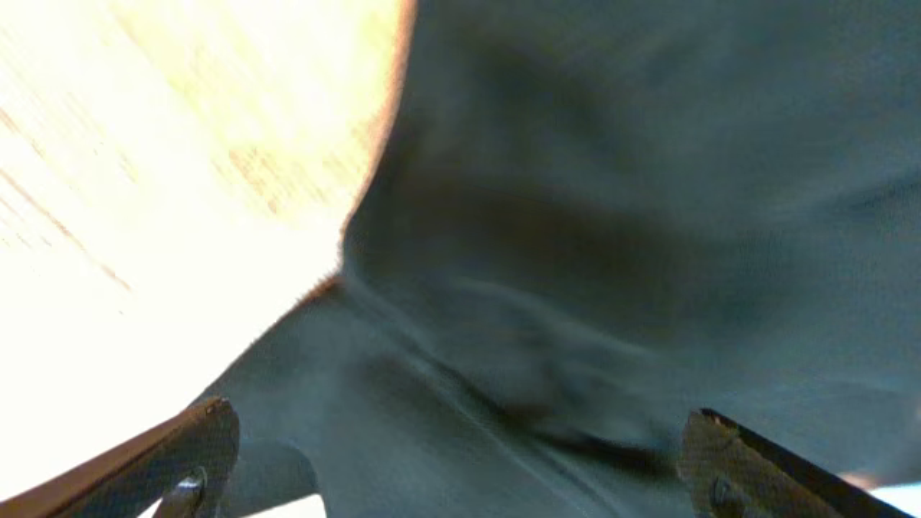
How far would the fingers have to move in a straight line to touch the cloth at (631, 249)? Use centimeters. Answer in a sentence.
From the fingertips, the distance to the cloth comes to 8.7 centimeters.
